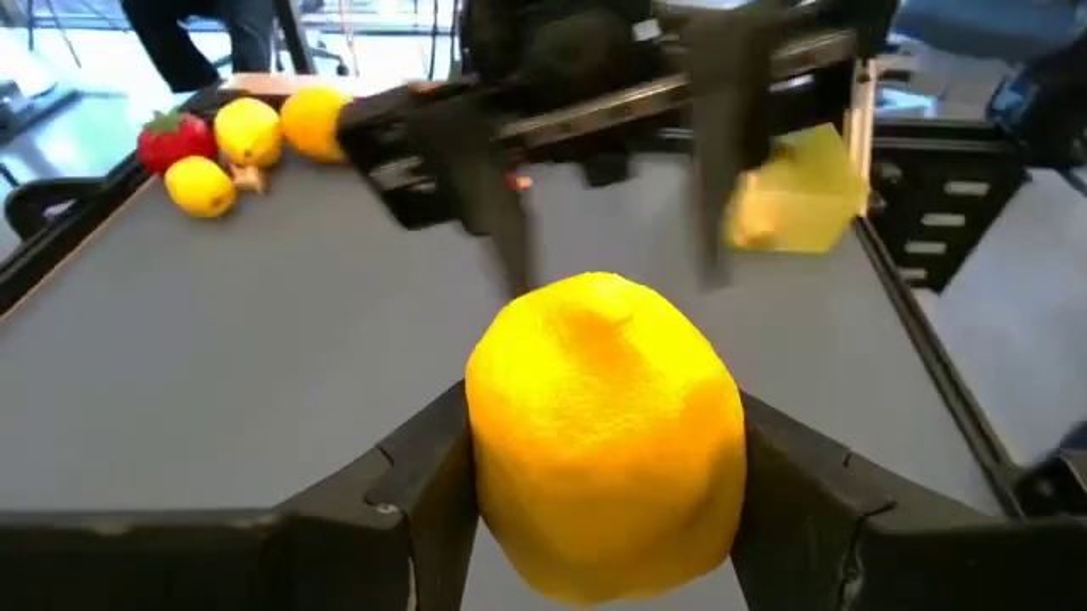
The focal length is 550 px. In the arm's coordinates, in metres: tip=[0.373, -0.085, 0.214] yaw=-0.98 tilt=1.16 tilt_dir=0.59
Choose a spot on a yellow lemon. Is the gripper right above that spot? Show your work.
Yellow lemon: pixel (605, 431)
Where the gripper would land: (598, 407)
Offset right in the picture ≈ -0.002 m
Offset up in the picture ≈ -0.021 m
Picture right, in the arm's axes = (cos(yaw), sin(yaw)) = (cos(-0.98), sin(-0.98)) = (0.557, -0.830)
Picture up, in the arm's axes = (-sin(yaw), cos(yaw)) = (0.830, 0.557)
Move = offset right × picture right + offset up × picture up = -0.002 × (0.557, -0.830) + (-0.021) × (0.830, 0.557) = (-0.019, -0.010) m
Target = tip + move = (0.373, -0.085) + (-0.019, -0.010) = (0.354, -0.095) m
Length of the move = √((-0.019)² + (-0.010)²) = 0.021 m
Lined up (within 0.02 m)? 0.021 ≥ 0.02, so no
